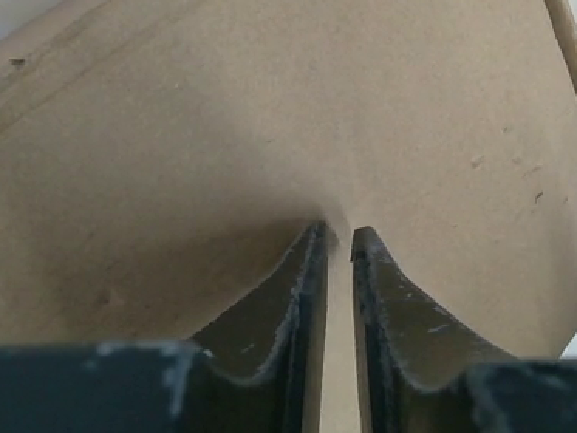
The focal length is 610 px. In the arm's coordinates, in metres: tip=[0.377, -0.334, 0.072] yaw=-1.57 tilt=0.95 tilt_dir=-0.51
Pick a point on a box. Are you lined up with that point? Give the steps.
Box: at (348, 51)
Going straight down, the gripper lands at: (335, 239)
Error right in the picture ≈ 0.004 m
Error up in the picture ≈ 0.046 m
Picture right, in the arm's axes = (cos(yaw), sin(yaw)) = (cos(-1.57), sin(-1.57)) = (0.001, -1.000)
Picture up, in the arm's axes = (-sin(yaw), cos(yaw)) = (1.000, 0.001)
Move = error right × picture right + error up × picture up = 0.004 × (0.001, -1.000) + 0.046 × (1.000, 0.001) = (0.046, -0.004) m
Target = tip + move = (0.377, -0.334) + (0.046, -0.004) = (0.423, -0.338) m
Length of the move = √(0.046² + (-0.004)²) = 0.046 m
Lined up (within 0.02 m)? 0.046 ≥ 0.02, so no
